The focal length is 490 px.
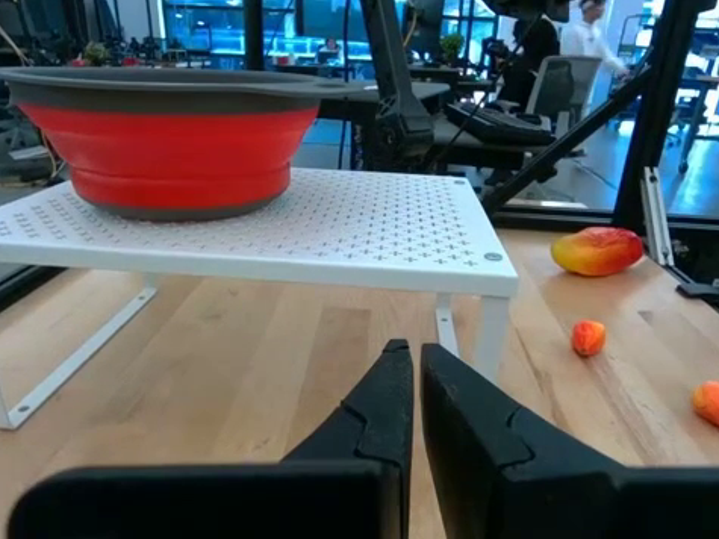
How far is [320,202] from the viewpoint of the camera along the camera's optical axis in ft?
1.150

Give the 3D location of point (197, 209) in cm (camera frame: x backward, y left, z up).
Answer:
(-28.7, 9.4, 3.5)

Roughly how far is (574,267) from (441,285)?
396mm

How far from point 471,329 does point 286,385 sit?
187 millimetres

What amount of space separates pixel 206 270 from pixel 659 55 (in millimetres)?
676

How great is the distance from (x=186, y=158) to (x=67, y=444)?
0.203 metres

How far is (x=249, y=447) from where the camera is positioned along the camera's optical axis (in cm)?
31.6

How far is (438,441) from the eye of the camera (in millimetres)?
87

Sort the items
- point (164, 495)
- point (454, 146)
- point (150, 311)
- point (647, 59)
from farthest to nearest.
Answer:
1. point (454, 146)
2. point (647, 59)
3. point (150, 311)
4. point (164, 495)

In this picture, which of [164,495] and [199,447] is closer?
[164,495]

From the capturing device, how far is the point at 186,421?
336 millimetres

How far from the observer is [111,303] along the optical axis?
0.483 m

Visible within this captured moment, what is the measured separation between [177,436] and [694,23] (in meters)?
0.752

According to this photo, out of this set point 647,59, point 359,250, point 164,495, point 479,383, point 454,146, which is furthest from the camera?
point 454,146

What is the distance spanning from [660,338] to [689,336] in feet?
0.103

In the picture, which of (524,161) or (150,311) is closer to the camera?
(150,311)

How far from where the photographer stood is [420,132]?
711 millimetres

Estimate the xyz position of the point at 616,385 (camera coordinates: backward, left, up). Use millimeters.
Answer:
(-386, -206, -93)

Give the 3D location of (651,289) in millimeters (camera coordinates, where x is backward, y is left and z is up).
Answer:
(-557, -337, -24)

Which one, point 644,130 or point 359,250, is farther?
point 644,130

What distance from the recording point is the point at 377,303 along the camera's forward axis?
503mm

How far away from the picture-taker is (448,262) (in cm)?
25.5

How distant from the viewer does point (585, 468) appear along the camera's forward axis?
0.179 feet
